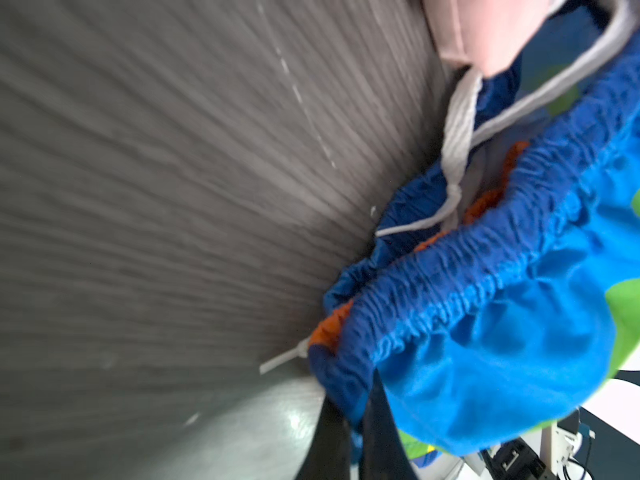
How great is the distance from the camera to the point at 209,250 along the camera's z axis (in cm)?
5.9

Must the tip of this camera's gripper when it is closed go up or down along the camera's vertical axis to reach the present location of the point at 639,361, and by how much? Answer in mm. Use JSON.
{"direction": "down", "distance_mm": 219}

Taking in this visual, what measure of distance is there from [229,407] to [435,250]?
0.241 ft

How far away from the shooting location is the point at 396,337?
0.082 meters

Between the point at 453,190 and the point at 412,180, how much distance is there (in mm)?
15

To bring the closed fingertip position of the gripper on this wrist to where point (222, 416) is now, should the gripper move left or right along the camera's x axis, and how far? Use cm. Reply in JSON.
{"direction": "left", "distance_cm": 3.8}

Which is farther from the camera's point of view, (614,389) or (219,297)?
(614,389)

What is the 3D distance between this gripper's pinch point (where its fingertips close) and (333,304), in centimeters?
2.9

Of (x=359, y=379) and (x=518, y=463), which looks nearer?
(x=359, y=379)

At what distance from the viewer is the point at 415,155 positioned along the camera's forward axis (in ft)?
0.294

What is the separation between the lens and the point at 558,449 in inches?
12.95

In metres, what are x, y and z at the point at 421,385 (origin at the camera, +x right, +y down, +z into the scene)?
(0.035, 0.047, 0.090)

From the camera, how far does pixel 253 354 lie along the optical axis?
79 millimetres

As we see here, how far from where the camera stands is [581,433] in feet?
1.896

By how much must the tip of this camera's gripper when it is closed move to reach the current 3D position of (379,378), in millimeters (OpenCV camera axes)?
(8, -8, -12)

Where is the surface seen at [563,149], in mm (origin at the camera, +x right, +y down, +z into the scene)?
(64, -22, 63)

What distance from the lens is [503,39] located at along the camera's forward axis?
5.6cm

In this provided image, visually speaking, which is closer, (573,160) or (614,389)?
(573,160)

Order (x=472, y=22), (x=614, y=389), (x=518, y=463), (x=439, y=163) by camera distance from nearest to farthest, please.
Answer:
(x=472, y=22)
(x=439, y=163)
(x=518, y=463)
(x=614, y=389)

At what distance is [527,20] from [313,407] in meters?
0.132

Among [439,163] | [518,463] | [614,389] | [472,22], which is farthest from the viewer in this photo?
[614,389]

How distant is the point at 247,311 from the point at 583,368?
11.1 centimetres

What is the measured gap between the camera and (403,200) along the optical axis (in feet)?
0.297

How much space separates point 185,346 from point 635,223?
141mm

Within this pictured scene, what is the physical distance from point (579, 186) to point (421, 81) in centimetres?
5.2

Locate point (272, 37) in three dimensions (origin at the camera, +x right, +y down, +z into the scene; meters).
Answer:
(-0.008, -0.035, 0.050)

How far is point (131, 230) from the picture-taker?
50mm
